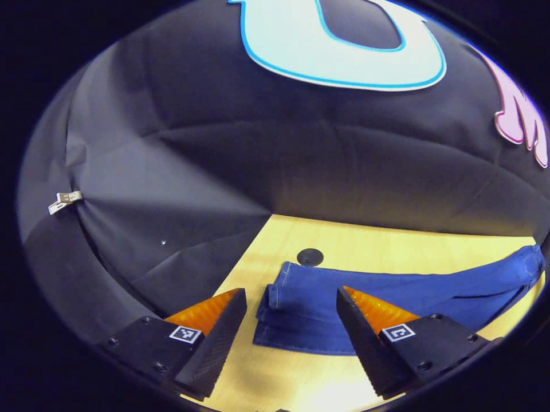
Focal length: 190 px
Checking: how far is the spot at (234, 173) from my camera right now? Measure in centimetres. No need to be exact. 38 cm
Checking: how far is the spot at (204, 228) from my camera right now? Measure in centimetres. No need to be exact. 43 cm
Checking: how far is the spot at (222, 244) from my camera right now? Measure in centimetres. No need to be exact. 46 cm
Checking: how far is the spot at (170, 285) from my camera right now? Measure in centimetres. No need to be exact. 42 cm
